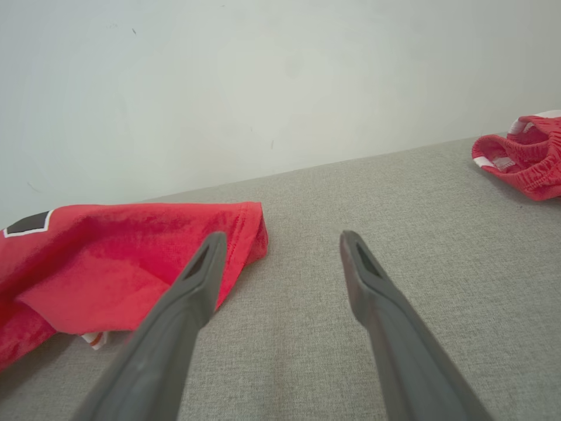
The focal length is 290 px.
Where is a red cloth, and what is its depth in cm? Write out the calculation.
Pixel: (71, 273)
Edge pixels: (51, 211), (97, 331)
Size in pixels = sqrt((97 - 51)**2 + (331 - 211)**2) = 129 px
Real size ~ 8.5 cm
Depth = focal length * real size / size in pixels = 290 * 8.5 / 129 = 19.1 cm
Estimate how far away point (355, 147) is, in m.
0.549
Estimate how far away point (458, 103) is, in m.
0.500
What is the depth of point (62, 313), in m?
0.178
